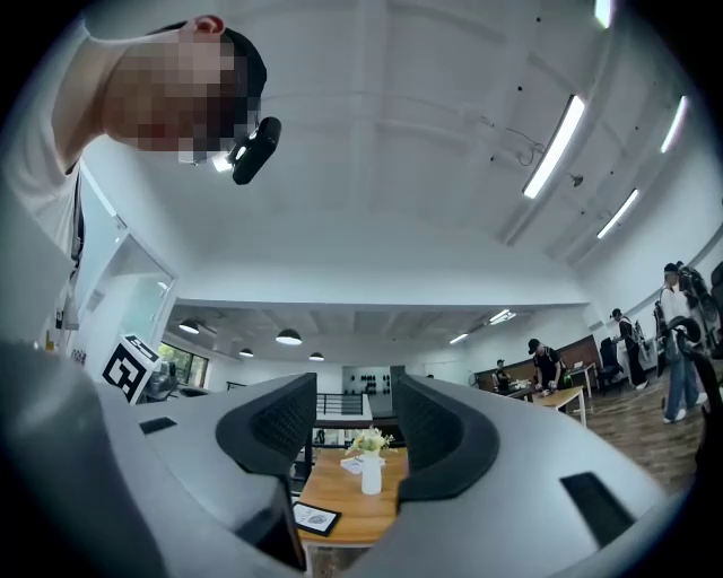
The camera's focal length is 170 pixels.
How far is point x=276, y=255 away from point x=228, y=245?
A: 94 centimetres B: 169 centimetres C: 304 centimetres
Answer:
A
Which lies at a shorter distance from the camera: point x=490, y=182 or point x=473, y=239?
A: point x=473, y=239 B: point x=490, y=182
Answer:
B
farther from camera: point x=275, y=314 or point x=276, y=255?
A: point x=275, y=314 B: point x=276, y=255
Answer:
A
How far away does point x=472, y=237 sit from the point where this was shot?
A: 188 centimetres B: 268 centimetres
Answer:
B
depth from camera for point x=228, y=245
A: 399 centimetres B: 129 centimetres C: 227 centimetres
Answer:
C
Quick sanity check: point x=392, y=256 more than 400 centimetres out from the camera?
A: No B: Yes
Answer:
A
